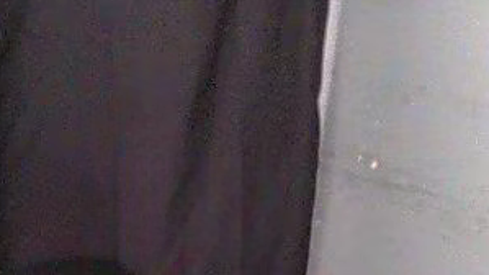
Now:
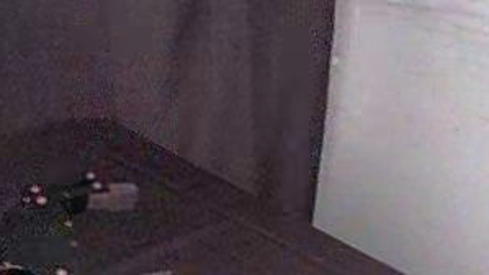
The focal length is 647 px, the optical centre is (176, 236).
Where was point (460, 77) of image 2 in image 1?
[422, 246]
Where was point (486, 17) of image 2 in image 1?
[443, 197]
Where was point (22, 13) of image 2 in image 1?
[44, 165]
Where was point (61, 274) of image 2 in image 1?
out of view
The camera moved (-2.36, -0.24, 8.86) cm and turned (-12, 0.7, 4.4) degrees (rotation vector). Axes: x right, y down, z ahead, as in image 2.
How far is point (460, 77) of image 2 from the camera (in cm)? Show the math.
Same point in image 1: (422, 246)
Lens distortion: small
With the camera's turn undone = (422, 246) rotated by (12, -0.7, -4.4) degrees = (413, 90)
Disparity in x = 413 - 460 = -47 px
Pixels from centre = 413 - 176 = 237 px
Depth = (focal length * move right - pixels from centre * move ahead) / disparity = (647 * (-2.36) - 237 * 8.86) / (-47) = (-1526.92 - 2099.82) / (-47) = -3626.74 / (-47) = 77.2 cm
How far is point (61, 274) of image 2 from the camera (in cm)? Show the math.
Same point in image 1: out of view, so can't triangulate
Depth ~ 38.1 cm
